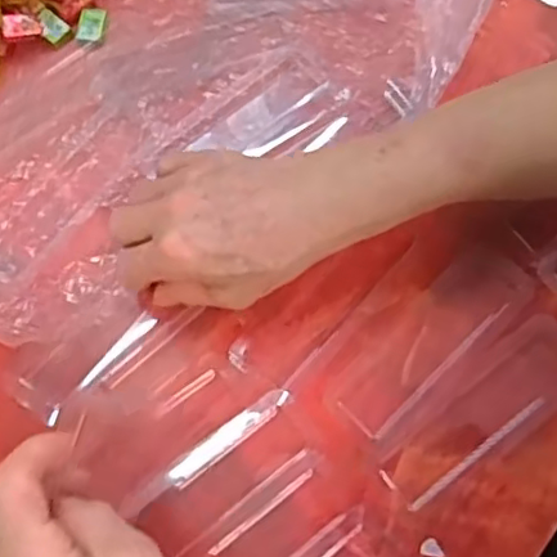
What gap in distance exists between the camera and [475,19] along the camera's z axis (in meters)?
0.47

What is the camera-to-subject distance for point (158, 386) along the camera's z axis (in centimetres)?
42.2

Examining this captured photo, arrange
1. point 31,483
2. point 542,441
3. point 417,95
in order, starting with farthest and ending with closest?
1. point 417,95
2. point 542,441
3. point 31,483

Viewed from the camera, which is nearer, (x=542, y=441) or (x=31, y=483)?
(x=31, y=483)

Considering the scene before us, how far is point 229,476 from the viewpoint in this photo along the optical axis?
0.41 metres

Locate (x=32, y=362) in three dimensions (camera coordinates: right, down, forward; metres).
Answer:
(-0.140, 0.047, 0.434)

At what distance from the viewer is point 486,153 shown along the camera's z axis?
1.173 feet

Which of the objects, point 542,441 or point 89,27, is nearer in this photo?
point 542,441

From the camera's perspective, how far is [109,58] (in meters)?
0.49

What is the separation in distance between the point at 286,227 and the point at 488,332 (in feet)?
0.47

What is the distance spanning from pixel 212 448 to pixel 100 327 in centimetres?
9.7

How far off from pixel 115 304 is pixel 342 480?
0.17 meters

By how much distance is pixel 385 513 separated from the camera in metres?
0.40

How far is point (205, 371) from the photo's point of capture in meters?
0.42

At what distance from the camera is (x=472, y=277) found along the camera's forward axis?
436 millimetres

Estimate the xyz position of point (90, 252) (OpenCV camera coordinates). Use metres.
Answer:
(-0.114, -0.017, 0.457)

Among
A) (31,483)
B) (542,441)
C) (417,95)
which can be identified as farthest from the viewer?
(417,95)

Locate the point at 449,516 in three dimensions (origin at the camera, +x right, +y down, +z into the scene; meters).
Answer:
(0.092, 0.126, 0.399)

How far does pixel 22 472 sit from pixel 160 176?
178 mm

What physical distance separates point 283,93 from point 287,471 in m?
0.24

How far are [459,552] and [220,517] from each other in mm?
128

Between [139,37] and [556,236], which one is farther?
[139,37]

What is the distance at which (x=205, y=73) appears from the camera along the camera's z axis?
1.595 ft
